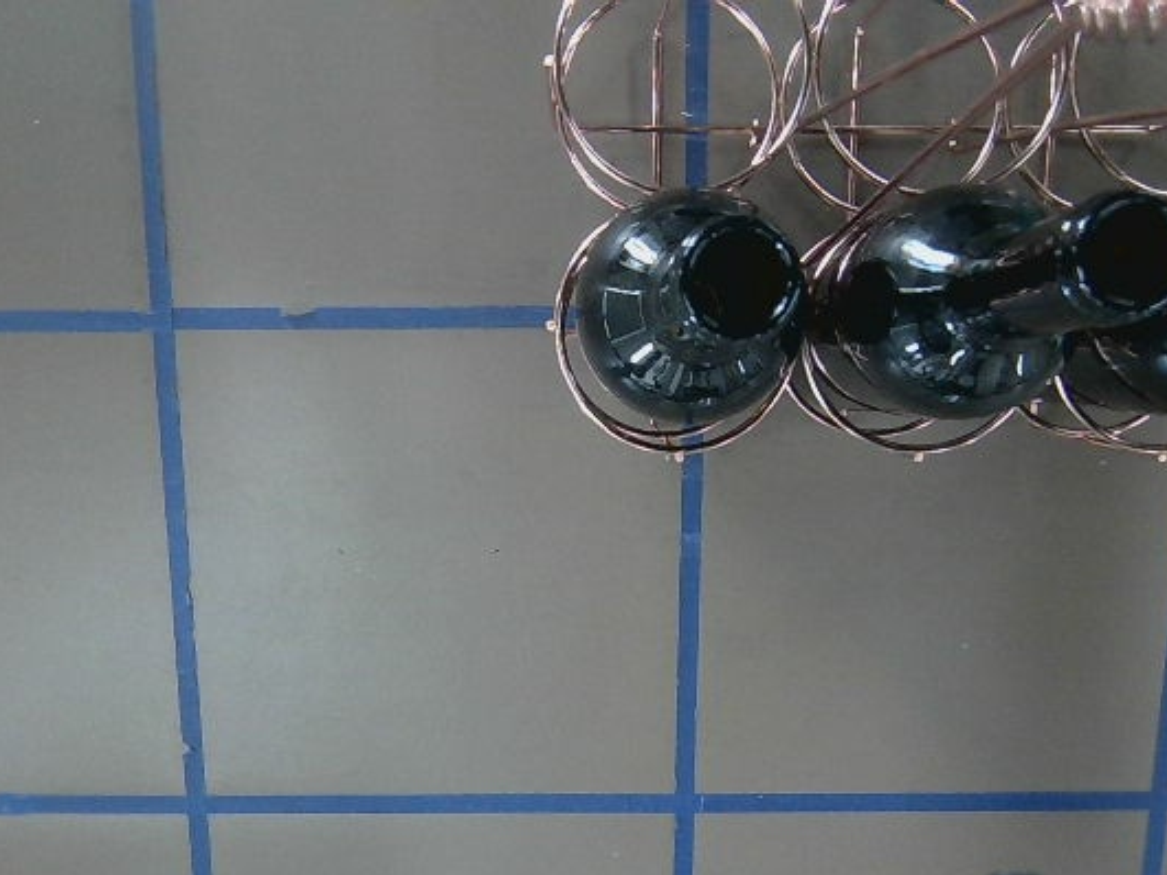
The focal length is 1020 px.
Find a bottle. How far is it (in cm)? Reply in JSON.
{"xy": [691, 286], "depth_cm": 21.5}
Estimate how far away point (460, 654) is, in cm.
49.5
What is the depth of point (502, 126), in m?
0.45
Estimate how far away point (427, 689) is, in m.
0.50
